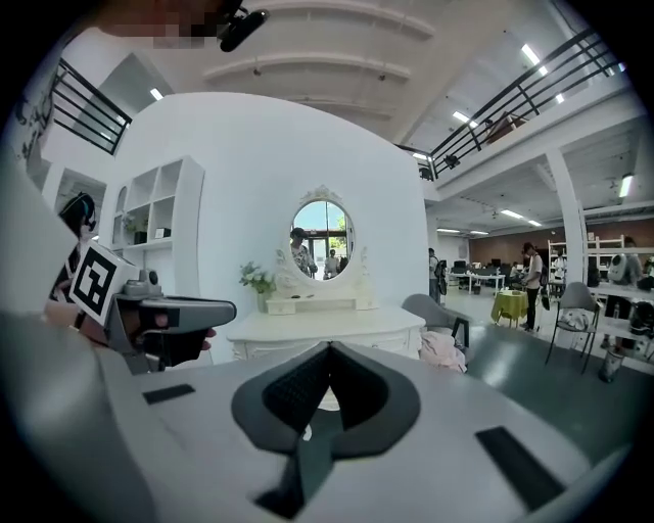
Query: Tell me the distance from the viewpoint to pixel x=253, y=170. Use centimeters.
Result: ~99.8 cm
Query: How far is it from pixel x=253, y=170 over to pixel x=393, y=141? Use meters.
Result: ~4.997 m
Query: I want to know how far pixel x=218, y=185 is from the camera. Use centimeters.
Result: ~98.0 cm
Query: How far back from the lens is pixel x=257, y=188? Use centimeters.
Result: ~100.3 cm
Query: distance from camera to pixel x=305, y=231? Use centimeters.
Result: ~104.9 cm
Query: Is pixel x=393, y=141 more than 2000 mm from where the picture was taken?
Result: Yes
